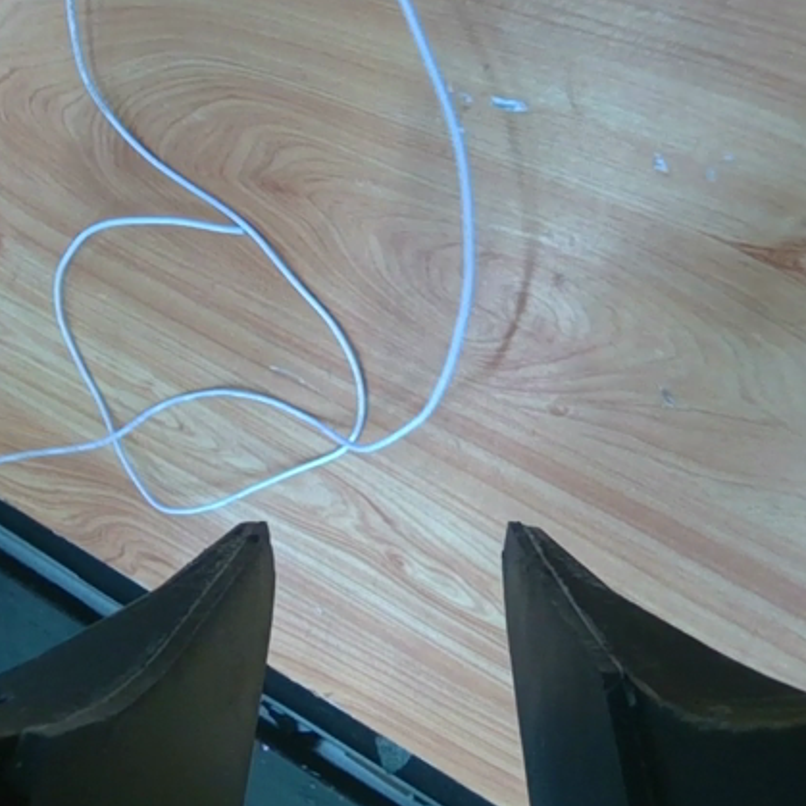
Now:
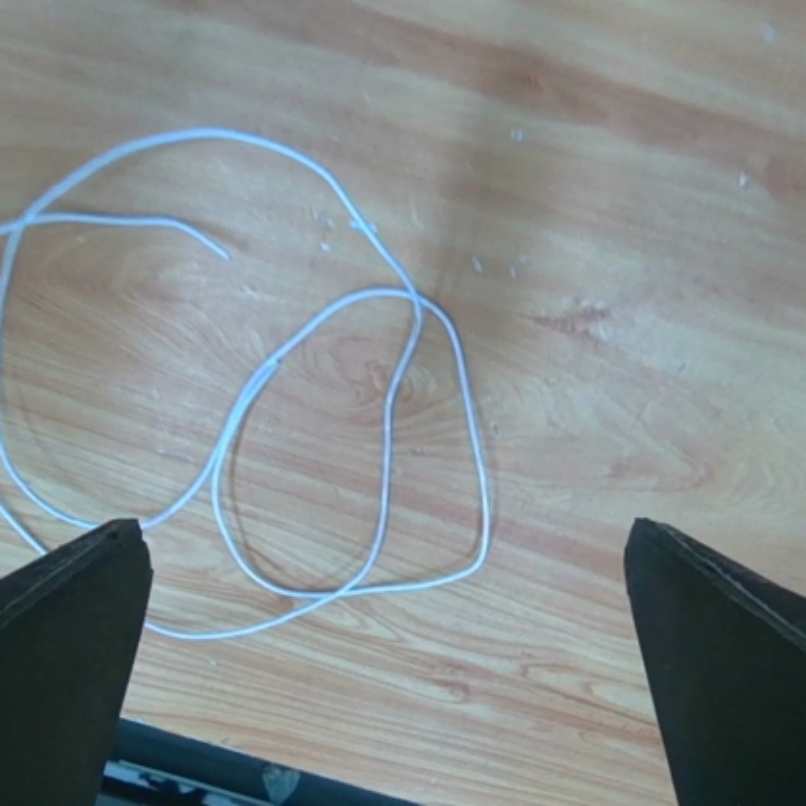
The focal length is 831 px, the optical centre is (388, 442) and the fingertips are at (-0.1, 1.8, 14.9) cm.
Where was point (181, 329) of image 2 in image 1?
[296, 228]
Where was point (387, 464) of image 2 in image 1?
[519, 421]
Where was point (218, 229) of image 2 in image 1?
[339, 107]
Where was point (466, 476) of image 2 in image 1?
[620, 451]
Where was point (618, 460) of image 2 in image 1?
out of view
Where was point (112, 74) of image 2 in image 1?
out of view
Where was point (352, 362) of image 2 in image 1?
[485, 285]
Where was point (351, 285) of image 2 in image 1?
[491, 184]
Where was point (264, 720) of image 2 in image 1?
[366, 684]
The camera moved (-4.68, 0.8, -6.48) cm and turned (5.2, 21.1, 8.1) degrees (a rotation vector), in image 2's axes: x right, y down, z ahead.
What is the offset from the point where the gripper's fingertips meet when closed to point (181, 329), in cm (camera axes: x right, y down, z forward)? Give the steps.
In image 1: (296, 228)
Lens distortion: small
With the camera's turn undone = (296, 228) rotated by (-5.2, -21.1, -8.1) degrees = (-66, 326)
Disparity in x = -66 - 181 = -247 px
Pixels from centre = -66 - 388 = -454 px
Depth = (focal length × move right - pixels from centre × move ahead) / disparity = (831 × (-4.68) - (-454) × (-6.48)) / (-247) = (-3889.08 - 2941.92) / (-247) = -6831 / (-247) = 27.7 cm
Right of the camera = (x - centre x) × depth / focal length = (181 - 388) × 27.7 / 831 = -6.9 cm
Down from the camera = (y - centre y) × depth / focal length = (329 - 442) × 27.7 / 831 = -3.8 cm
Offset = (right, down, depth) - fingertips = (-6.9, -3.8, 27.7) - (-0.1, 1.8, 14.9) = (-6.8, -5.6, 12.8) cm
Would the fingertips close on that exact spot? no
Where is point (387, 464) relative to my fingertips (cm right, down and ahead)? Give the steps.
In image 1: (519, 421)
Lens distortion: small
With the camera's turn undone = (519, 421) rotated by (-5.2, -21.1, -8.1) degrees = (211, 501)
Disparity in x = 211 - 387 = -176 px
Pixels from centre = 211 - 388 = -177 px
Depth = (focal length × move right - pixels from centre × move ahead) / disparity = (831 × (-4.68) - (-177) × (-6.48)) / (-176) = (-3889.08 - 1146.96) / (-176) = -5036.04 / (-176) = 28.6 cm
Right of the camera = (x - centre x) × depth / focal length = (387 - 388) × 28.6 / 831 = 0.0 cm
Down from the camera = (y - centre y) × depth / focal length = (464 - 442) × 28.6 / 831 = 0.8 cm
Offset = (right, down, depth) - fingertips = (0.0, 0.8, 28.6) - (-0.1, 1.8, 14.9) = (0.1, -1.0, 13.7) cm
Would the fingertips close on that exact spot? no
